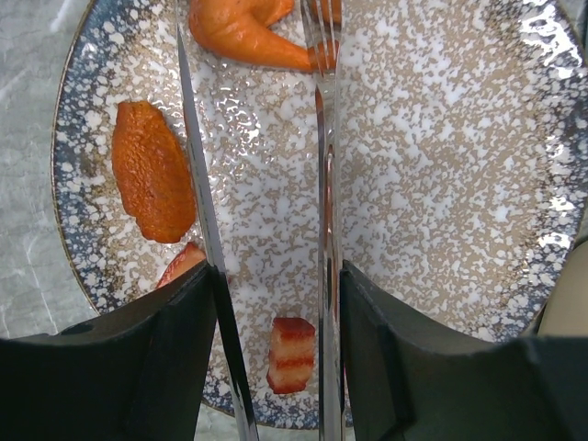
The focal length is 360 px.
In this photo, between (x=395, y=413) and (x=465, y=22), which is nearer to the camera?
(x=395, y=413)

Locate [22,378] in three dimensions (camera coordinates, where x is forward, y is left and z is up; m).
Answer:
(0.046, 0.035, -0.020)

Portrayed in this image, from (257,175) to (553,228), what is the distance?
0.557ft

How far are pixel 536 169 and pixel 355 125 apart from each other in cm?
10.8

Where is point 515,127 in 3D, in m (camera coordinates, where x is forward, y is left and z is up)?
(0.198, -0.124, 0.053)

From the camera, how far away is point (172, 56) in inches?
6.71

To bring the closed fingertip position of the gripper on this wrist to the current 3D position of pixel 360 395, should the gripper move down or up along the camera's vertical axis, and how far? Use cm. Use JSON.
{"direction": "down", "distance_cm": 2.9}

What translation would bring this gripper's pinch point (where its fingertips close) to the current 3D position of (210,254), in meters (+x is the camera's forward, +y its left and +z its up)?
(0.034, 0.036, 0.001)

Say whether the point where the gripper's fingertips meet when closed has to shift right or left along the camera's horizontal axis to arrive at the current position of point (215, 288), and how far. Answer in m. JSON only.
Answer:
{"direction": "left", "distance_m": 0.024}

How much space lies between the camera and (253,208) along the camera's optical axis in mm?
187

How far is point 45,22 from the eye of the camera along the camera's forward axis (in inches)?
6.67

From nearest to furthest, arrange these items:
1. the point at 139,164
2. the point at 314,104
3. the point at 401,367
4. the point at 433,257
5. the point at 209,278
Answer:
1. the point at 401,367
2. the point at 209,278
3. the point at 139,164
4. the point at 314,104
5. the point at 433,257

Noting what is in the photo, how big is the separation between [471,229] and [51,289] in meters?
0.233

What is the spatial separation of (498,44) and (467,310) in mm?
148

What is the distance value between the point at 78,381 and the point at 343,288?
0.093 metres

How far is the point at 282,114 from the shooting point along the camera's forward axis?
0.595 feet

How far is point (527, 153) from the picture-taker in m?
0.201

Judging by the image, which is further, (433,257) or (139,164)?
(433,257)

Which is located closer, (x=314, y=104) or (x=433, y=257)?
(x=314, y=104)

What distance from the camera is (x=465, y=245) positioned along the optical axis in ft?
0.675

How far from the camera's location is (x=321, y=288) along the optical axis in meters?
0.198

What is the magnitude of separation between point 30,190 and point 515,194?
0.858 ft

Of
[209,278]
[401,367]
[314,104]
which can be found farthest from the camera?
[314,104]

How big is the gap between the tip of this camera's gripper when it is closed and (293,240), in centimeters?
4.4

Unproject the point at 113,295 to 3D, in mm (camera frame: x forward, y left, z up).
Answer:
(173, 87, -35)

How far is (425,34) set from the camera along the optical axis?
18.5 centimetres

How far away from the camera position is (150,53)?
16.8 centimetres
